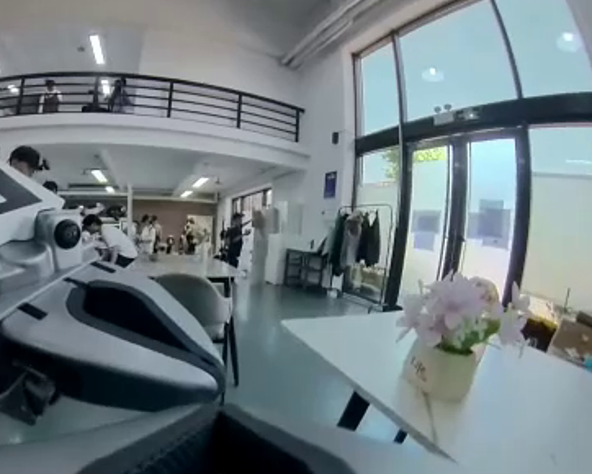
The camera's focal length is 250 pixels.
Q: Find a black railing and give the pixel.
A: (94, 97)
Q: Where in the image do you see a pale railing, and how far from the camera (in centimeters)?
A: No pale railing in view
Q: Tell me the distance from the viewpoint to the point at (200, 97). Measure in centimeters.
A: 404
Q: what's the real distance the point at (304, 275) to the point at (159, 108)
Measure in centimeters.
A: 404
